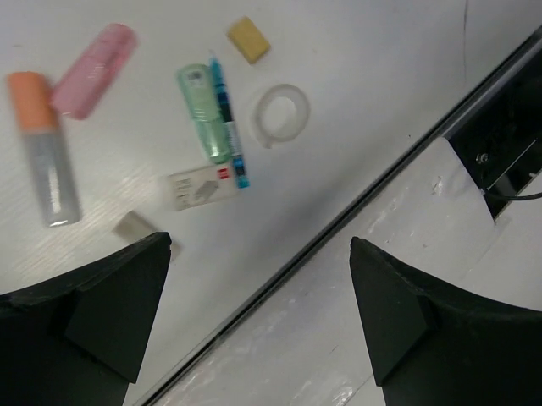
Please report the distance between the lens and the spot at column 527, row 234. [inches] 15.5
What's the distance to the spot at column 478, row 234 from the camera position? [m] 0.371
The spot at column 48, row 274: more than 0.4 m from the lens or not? no
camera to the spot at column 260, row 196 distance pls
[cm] 30.8
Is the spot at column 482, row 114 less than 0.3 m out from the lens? no
